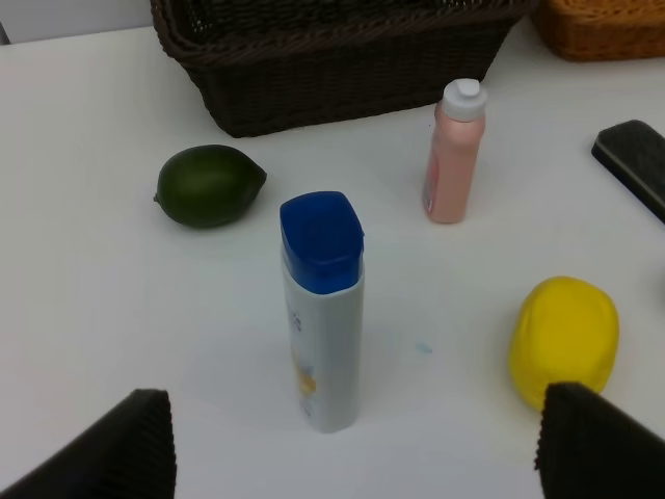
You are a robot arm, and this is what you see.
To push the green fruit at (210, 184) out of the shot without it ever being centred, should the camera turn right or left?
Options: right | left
right
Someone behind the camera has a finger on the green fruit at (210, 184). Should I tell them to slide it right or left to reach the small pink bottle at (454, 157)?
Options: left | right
right
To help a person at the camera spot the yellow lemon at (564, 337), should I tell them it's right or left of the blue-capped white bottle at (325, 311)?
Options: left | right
right
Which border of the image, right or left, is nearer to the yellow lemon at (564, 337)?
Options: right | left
right
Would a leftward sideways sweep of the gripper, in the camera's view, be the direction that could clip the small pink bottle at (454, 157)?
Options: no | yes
no
